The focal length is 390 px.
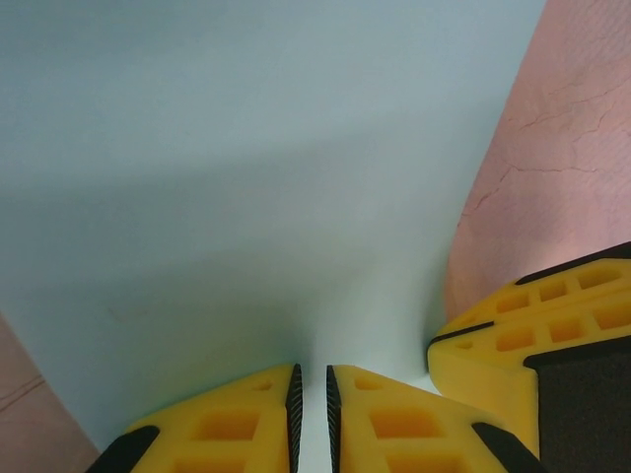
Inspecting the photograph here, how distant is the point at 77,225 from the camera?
0.064 metres

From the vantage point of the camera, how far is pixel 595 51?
0.610 ft

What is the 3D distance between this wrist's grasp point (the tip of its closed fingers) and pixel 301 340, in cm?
1.1

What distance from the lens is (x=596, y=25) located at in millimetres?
184

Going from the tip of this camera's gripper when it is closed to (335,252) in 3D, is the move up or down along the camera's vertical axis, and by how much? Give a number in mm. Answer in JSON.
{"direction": "up", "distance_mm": 31}

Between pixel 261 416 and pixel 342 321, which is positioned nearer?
pixel 261 416

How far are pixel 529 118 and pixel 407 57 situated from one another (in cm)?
7.5

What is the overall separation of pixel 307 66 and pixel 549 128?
0.129m

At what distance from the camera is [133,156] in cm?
6.9

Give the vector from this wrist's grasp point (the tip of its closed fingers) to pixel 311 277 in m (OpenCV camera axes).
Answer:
(0.000, -0.025, 0.002)

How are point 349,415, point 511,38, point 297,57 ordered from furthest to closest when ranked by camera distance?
point 511,38
point 297,57
point 349,415

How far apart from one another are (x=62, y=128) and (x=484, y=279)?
13.7 centimetres

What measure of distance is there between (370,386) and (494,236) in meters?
0.094

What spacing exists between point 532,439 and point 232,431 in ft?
0.235

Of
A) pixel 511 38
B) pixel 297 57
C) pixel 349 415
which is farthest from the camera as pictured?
pixel 511 38

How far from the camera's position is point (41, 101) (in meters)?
0.060

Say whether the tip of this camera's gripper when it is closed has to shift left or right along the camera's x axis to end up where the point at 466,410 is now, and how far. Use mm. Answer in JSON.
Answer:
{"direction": "right", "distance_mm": 26}

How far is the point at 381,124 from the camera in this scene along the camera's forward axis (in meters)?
0.104

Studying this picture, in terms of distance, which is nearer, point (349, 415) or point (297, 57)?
point (349, 415)

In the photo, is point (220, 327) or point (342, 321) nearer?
point (220, 327)

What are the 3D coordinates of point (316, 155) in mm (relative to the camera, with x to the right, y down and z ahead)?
(2, -20, 93)

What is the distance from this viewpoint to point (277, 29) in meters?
0.083

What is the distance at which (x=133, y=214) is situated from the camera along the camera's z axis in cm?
7.0

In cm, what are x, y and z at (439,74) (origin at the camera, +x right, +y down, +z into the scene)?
(3.9, -5.0, 11.7)

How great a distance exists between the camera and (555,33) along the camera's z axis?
0.524ft

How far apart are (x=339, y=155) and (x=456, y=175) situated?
0.051 m

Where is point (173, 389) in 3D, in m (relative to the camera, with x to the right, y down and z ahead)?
(-0.027, 0.030, 0.077)
